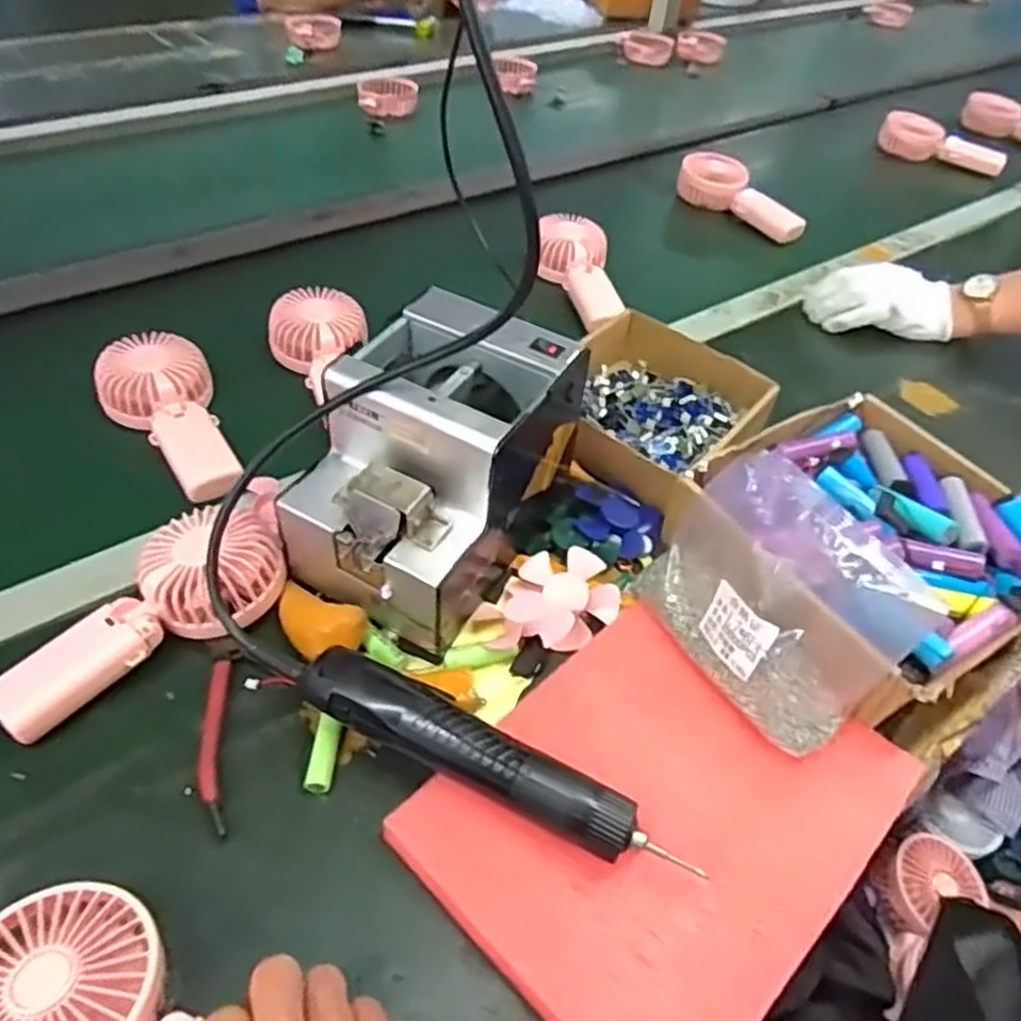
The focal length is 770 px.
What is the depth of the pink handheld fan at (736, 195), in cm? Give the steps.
Edge pixels: (680, 166), (806, 223)
Real span ≈ 17.6 cm
Span in the image = √((806 - 680)² + (223 - 166)²) = 138 px
Depth = focal length × real span / span in the image = 770 × 17.6 / 138 = 98.2 cm
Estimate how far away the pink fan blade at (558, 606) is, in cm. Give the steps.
Edge pixels: (496, 603), (621, 603)
Real span ≈ 8.6 cm
Span in the image = 621 - 496 = 125 px
Depth = focal length × real span / span in the image = 770 × 8.6 / 125 = 53.0 cm
